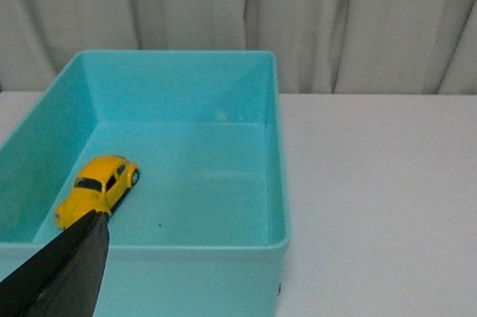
Side of the yellow beetle toy seen at (98, 189) with respect to the end effector: left or right?
left
If the gripper moves 10 centimetres in the direction it points, is it still short of the yellow beetle toy seen at (98, 189), or not?
yes
